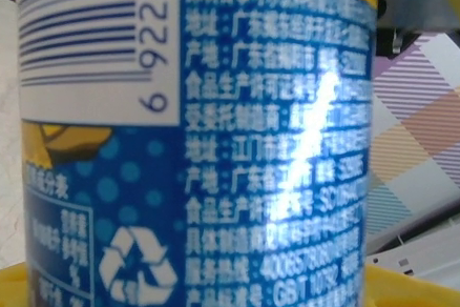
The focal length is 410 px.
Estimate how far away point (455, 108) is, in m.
0.617
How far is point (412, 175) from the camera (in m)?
0.689
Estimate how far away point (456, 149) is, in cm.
64.8
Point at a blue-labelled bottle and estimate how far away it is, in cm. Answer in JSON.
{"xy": [197, 0], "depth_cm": 4.8}
